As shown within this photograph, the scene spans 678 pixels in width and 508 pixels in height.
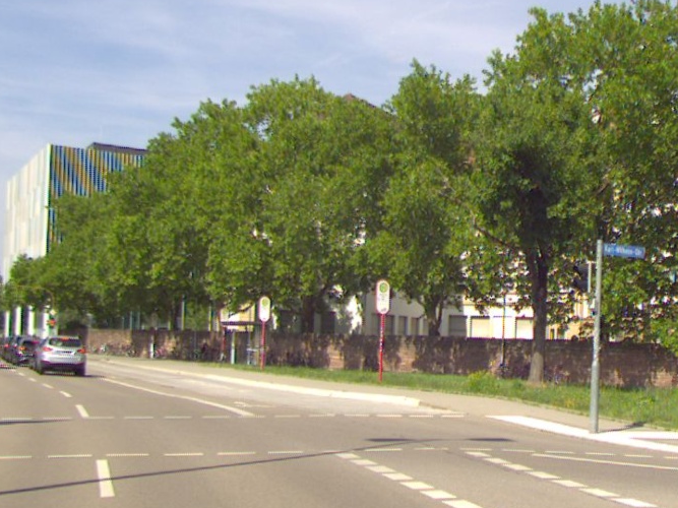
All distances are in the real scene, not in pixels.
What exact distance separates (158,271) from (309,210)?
13.5 meters

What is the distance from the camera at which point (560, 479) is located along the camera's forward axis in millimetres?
11134

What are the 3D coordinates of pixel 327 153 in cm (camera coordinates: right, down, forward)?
(-54, -604, 6528)

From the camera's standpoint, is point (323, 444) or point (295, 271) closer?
point (323, 444)

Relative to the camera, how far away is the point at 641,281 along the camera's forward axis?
54.9 m

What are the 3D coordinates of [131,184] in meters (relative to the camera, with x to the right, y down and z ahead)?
(-13.78, -4.45, 71.12)

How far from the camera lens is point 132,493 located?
32.3 ft

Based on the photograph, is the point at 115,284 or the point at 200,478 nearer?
the point at 200,478

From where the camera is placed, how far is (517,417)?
2019 cm

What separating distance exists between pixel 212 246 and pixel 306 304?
31.6ft

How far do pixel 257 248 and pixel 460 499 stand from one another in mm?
51874

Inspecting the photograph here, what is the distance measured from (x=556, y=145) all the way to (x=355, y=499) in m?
23.0

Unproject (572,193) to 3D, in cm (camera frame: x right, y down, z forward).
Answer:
(748, -188, 3176)

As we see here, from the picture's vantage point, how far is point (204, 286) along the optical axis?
64778 millimetres

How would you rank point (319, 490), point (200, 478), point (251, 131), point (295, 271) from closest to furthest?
point (319, 490), point (200, 478), point (295, 271), point (251, 131)

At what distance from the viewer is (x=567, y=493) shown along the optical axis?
9.93m

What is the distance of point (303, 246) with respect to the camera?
56766 mm

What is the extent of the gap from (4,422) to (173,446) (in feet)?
16.3

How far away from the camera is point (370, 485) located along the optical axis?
10596 mm

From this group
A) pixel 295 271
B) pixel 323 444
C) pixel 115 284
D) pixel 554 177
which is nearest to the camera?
pixel 323 444

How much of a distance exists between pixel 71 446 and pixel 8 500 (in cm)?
476

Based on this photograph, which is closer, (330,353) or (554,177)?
(554,177)

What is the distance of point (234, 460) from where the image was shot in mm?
12569
